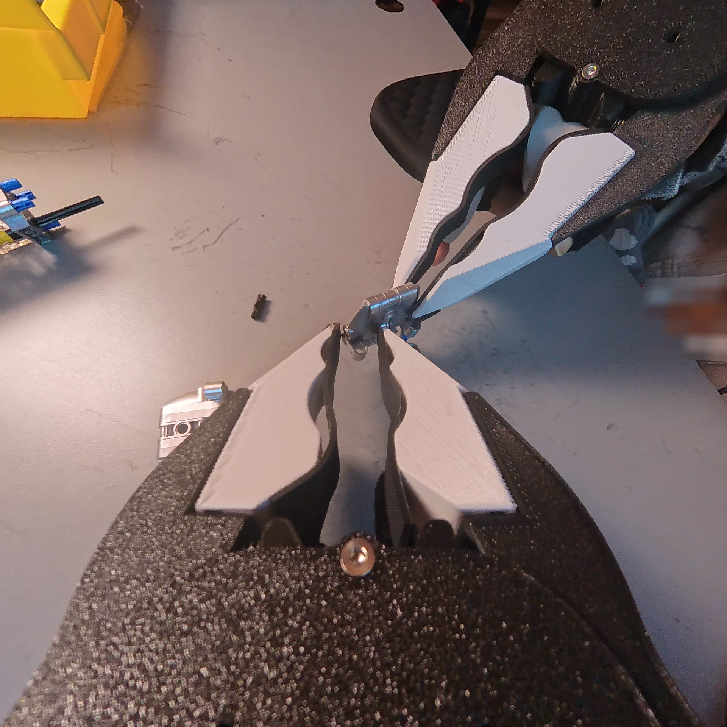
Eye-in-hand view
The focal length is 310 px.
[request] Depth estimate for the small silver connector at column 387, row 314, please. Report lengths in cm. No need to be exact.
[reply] 14 centimetres
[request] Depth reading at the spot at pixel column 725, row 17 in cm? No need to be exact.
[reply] 10 centimetres
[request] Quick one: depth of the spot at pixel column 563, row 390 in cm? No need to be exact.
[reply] 19 centimetres
